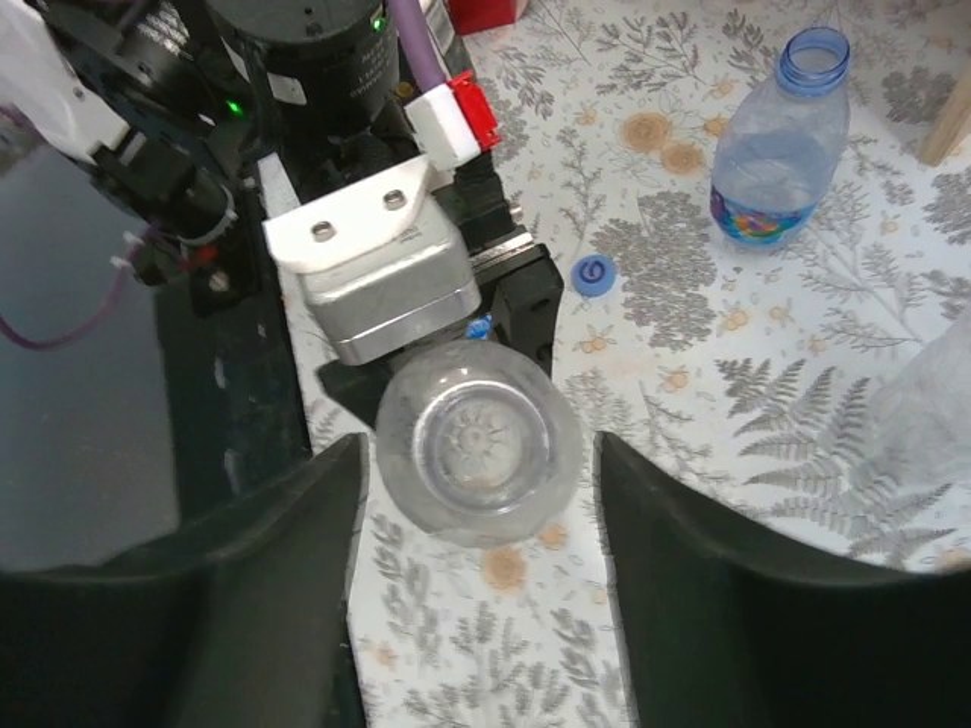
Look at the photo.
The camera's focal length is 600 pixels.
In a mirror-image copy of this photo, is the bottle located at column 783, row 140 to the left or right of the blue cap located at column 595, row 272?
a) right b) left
b
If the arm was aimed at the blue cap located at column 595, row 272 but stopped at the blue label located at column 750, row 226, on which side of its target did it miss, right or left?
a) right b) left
a
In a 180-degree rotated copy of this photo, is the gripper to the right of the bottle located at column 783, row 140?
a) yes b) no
a
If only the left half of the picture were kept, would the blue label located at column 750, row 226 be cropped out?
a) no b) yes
b
